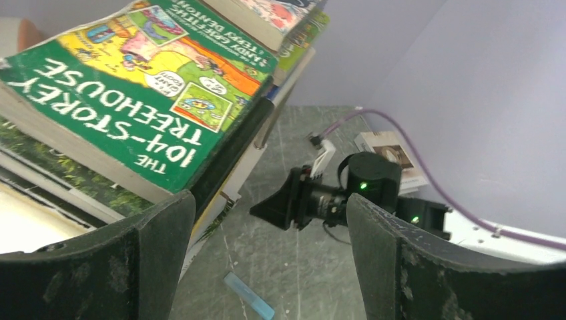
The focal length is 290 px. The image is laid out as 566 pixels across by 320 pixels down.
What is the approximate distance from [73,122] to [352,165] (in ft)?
1.00

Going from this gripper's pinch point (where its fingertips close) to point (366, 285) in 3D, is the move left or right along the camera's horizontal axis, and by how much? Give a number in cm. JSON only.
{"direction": "right", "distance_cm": 3.9}

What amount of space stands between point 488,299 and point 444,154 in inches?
36.08

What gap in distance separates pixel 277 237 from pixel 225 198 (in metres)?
0.19

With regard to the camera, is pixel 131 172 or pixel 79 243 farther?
pixel 131 172

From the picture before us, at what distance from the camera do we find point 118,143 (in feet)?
0.59

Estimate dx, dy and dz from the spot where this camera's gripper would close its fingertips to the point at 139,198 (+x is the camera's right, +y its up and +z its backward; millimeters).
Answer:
(-90, -7, -43)

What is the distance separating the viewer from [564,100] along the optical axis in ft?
1.98

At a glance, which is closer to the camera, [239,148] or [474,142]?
[239,148]

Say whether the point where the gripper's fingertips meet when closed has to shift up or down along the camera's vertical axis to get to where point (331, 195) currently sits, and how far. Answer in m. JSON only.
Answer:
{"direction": "down", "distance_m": 0.034}

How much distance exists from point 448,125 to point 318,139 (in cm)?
57.1

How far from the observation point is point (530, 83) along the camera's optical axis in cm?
65.0

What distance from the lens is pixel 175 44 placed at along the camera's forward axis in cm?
25.0

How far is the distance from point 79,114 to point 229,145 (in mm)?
129

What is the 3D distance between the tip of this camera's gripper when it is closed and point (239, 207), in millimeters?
547

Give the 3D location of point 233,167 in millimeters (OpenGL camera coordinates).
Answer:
(-48, -6, -281)

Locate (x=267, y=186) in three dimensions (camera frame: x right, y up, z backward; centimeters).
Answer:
(-3.7, -6.3, -74.4)

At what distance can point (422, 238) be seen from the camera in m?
0.09

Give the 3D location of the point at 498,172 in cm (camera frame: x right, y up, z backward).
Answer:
(55.1, -2.7, -72.7)

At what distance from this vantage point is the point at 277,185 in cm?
75.7

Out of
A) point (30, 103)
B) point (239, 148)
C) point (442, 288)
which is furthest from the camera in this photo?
point (239, 148)

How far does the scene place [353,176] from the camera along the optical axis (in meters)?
0.37

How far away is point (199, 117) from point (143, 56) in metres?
0.07

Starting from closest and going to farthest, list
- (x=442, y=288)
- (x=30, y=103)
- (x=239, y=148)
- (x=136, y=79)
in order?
(x=442, y=288)
(x=30, y=103)
(x=136, y=79)
(x=239, y=148)

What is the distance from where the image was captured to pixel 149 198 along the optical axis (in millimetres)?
190

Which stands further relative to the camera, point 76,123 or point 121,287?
point 76,123

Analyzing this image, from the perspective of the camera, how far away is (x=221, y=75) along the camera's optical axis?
10.12 inches
